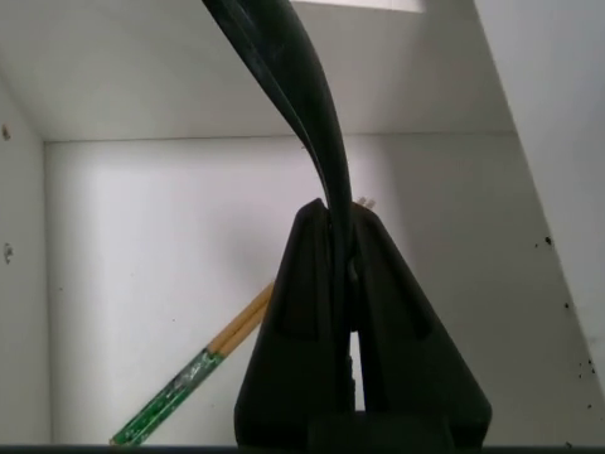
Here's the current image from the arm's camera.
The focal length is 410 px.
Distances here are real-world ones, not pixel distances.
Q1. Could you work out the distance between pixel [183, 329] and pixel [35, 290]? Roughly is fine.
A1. Around 3 in

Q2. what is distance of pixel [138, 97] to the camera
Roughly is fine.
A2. Around 10 in

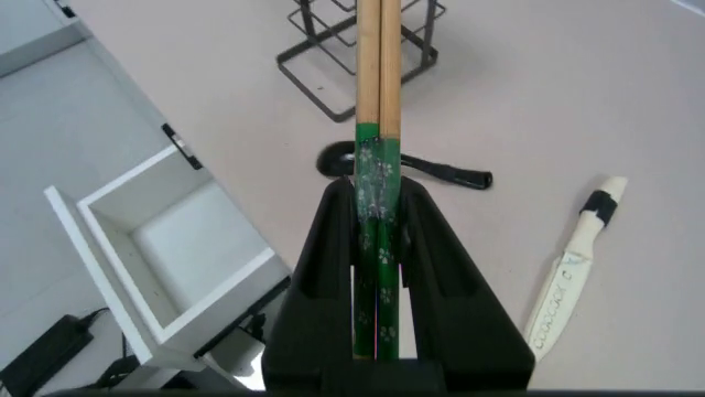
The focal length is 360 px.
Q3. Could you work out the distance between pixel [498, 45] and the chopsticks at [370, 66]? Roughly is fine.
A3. Around 17 in

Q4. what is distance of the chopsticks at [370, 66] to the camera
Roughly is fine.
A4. Around 4 in

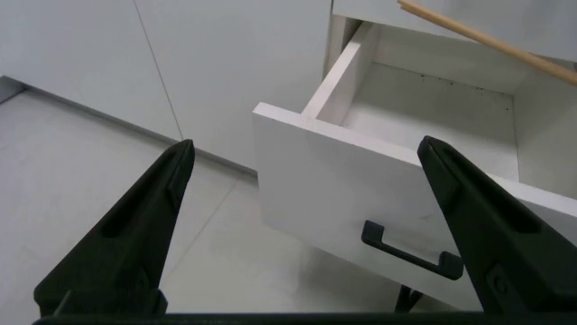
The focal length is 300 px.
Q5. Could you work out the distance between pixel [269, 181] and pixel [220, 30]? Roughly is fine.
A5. Around 13 in

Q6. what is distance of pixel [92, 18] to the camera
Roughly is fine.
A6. Around 25 in

